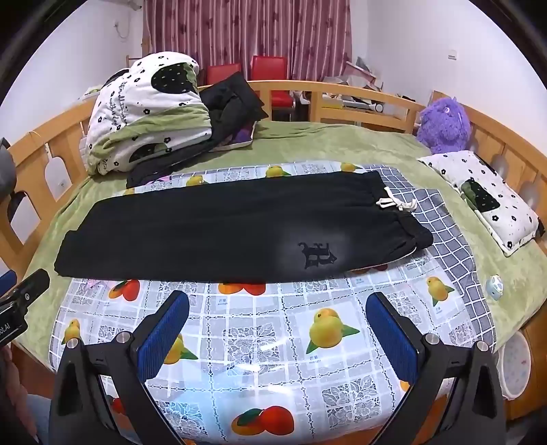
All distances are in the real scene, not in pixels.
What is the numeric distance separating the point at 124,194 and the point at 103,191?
185 mm

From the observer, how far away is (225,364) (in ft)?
0.818

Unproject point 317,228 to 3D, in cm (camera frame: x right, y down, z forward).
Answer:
(7.9, -1.0, 41.8)

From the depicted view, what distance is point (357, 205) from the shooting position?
0.491 m

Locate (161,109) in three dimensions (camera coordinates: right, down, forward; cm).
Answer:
(-39.6, -42.3, 55.0)

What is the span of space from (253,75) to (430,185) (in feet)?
6.461

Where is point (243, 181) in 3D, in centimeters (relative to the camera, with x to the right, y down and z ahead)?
(-9.4, -14.4, 57.3)

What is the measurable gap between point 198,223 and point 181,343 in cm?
25.8

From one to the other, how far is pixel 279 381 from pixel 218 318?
0.135 meters

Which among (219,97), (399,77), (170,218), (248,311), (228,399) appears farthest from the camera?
(399,77)

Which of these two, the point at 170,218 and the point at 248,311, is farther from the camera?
the point at 170,218

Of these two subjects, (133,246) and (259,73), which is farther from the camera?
(259,73)

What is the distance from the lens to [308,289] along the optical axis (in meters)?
0.351

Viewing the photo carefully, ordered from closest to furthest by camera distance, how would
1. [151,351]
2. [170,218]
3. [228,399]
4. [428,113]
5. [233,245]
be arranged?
1. [151,351]
2. [228,399]
3. [233,245]
4. [170,218]
5. [428,113]

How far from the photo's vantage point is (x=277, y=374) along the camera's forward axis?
0.242 metres

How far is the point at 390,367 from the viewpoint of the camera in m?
0.234

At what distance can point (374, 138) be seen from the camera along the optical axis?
37.53 inches

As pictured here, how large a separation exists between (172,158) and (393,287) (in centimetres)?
75.8

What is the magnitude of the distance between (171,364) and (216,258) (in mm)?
205

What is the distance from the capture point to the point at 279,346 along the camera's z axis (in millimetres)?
274

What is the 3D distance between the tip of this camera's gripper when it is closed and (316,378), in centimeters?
20.1

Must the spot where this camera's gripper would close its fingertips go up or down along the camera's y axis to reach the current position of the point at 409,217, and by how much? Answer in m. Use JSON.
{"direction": "up", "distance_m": 0.073}

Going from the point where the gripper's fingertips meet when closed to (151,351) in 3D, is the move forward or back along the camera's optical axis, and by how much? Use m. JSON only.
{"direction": "back", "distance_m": 0.067}

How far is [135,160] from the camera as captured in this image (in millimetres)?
625

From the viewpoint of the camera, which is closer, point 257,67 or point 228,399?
point 228,399

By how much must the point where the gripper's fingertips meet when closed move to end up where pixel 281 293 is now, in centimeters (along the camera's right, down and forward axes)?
(0.6, 6.3, 21.5)

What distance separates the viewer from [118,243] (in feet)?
1.292
